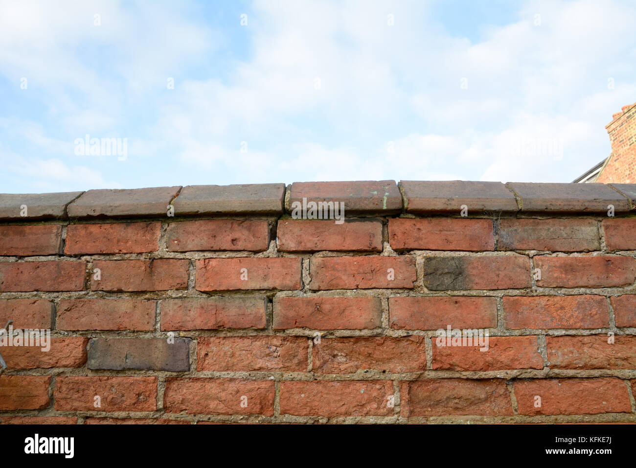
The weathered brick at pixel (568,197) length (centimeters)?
24.0
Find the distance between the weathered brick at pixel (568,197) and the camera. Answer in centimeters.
93.5
